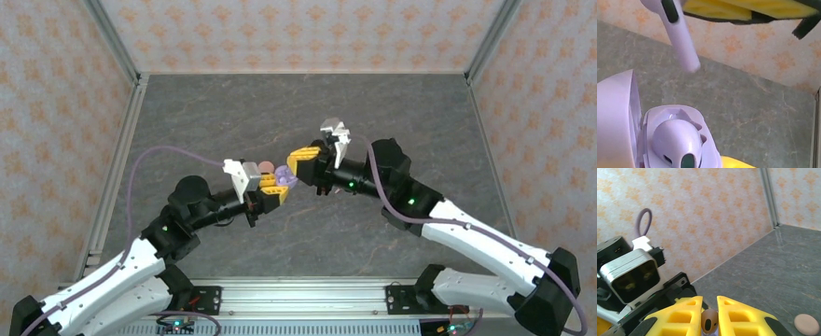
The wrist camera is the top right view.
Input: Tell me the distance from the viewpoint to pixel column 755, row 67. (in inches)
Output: Measured from the camera, pixel column 755, row 67 is 31.0in away.
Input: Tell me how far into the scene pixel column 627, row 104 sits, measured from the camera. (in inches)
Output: By my estimate, pixel column 627, row 104 is 2.6in from the camera.
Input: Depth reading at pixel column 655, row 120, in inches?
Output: The range from the camera to pixel column 655, row 120 is 3.4in.
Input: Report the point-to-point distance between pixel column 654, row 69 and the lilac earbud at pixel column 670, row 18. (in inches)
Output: The vector from pixel column 654, row 69 to the lilac earbud at pixel column 670, row 18 has a length of 23.3in.
